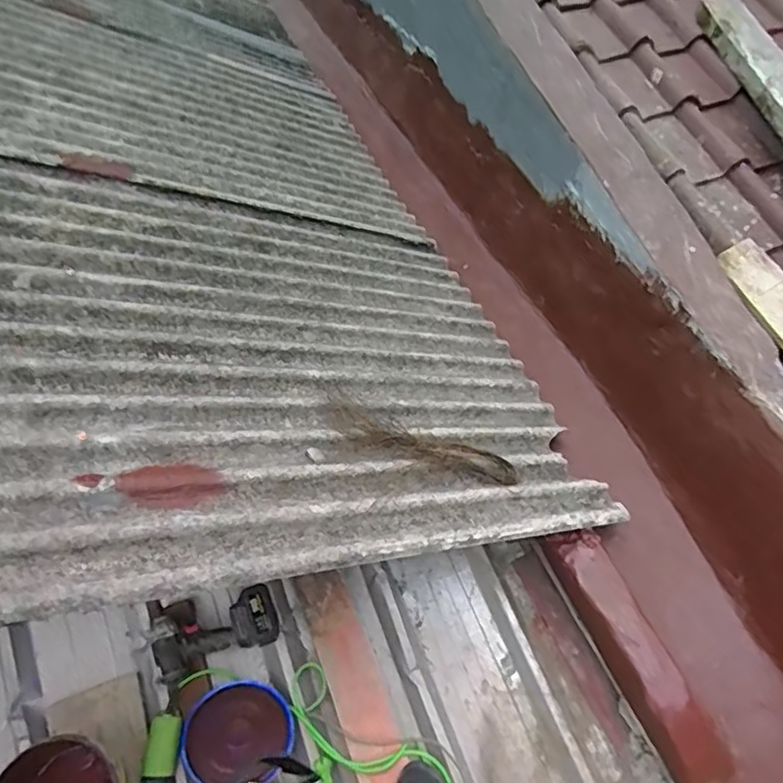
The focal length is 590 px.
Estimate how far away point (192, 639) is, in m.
1.22
